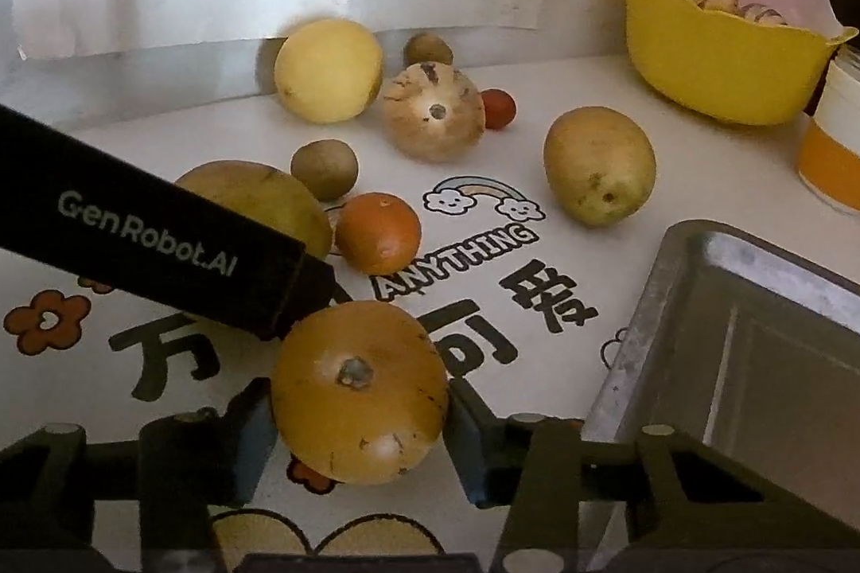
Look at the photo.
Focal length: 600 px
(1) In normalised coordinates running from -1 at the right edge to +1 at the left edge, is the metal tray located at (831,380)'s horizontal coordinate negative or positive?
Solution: negative
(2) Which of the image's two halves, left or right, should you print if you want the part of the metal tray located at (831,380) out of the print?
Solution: left
